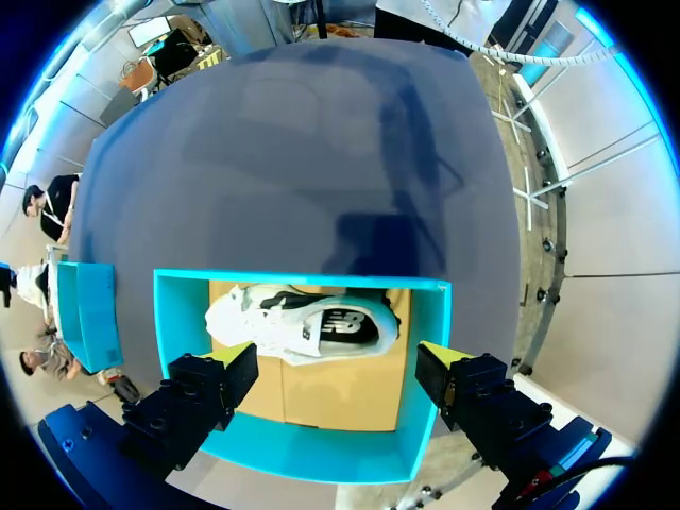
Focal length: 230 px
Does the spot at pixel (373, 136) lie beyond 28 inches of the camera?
no
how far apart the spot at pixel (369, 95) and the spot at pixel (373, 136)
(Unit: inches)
4.6 inches
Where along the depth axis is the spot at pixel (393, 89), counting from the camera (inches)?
14.6 inches
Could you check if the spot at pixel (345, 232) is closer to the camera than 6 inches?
no
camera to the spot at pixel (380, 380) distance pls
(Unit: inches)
13.2 inches
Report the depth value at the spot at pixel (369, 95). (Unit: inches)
14.7 inches
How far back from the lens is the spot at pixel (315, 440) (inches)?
11.7 inches
